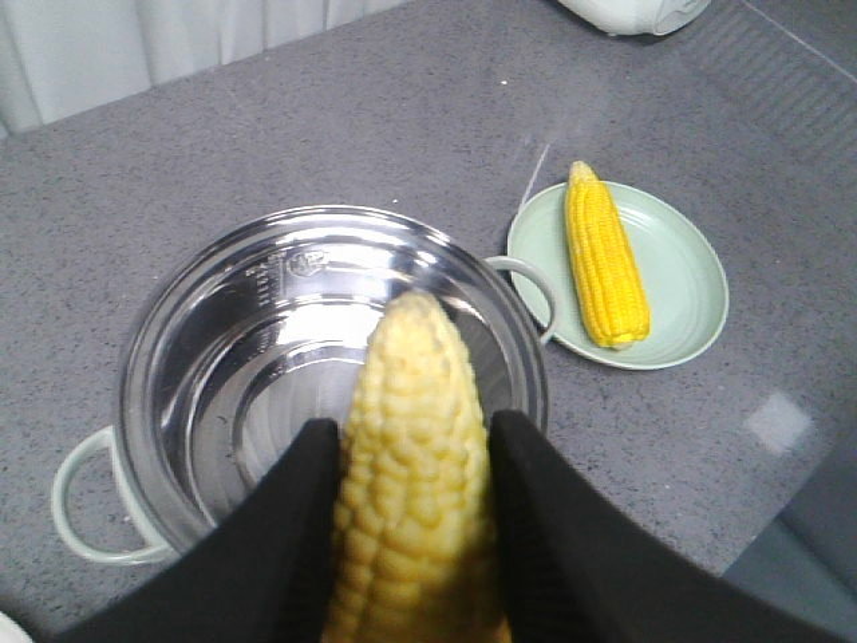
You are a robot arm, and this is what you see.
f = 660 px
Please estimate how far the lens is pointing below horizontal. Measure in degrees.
58
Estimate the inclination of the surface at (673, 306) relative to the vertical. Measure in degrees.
85
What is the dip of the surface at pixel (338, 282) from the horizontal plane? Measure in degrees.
71
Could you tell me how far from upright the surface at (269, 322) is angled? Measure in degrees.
21
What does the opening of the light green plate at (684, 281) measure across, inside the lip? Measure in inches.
7.3
